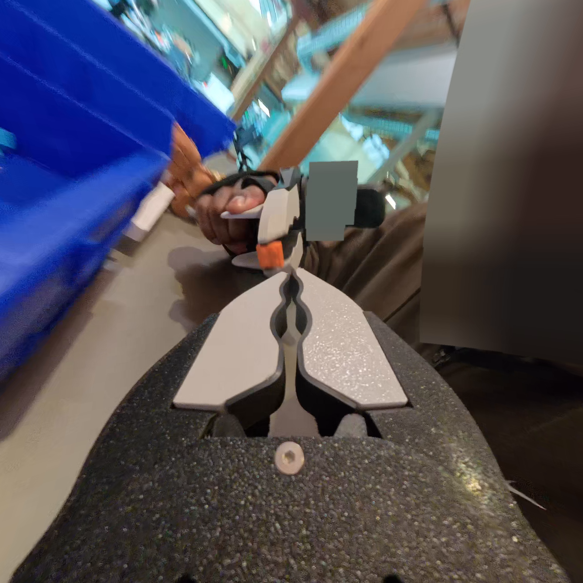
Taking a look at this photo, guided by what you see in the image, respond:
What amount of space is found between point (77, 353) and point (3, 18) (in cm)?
18.9

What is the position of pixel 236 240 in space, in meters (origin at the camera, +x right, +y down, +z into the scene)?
(-0.057, -0.053, 0.255)

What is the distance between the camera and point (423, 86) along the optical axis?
9.478 ft

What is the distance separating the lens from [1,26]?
134 mm

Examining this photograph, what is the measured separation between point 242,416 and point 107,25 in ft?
0.738

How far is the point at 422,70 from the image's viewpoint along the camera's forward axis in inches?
121.00

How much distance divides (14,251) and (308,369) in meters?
0.083

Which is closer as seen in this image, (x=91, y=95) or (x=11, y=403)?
(x=11, y=403)

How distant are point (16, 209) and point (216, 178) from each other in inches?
10.51

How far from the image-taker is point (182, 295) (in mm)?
250

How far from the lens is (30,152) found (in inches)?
6.56

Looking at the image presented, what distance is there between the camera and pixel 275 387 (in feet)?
0.233

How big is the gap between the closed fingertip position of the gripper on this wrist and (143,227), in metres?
0.168

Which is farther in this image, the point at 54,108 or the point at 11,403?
the point at 54,108

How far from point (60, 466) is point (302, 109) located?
1.786 metres

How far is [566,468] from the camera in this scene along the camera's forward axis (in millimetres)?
171

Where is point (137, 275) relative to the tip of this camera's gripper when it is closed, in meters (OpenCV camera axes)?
(-0.142, -0.005, 0.082)

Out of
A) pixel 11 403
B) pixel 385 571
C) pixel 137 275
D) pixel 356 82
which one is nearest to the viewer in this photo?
pixel 385 571

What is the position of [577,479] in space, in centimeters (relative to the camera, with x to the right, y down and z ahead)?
(19.4, 12.8, 16.6)

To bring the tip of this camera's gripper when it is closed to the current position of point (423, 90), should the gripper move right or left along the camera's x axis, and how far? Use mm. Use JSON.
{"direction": "right", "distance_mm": 1550}

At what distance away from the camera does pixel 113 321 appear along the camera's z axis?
179 millimetres

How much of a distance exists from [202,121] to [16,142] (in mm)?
482

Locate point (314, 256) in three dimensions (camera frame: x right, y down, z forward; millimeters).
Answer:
(45, -69, 475)

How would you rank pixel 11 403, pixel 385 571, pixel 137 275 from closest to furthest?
pixel 385 571
pixel 11 403
pixel 137 275

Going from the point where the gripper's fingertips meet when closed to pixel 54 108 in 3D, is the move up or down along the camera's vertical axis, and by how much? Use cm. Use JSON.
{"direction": "up", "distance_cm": 10.8}

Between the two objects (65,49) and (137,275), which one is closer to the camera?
(65,49)

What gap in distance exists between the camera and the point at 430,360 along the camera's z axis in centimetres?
27.0
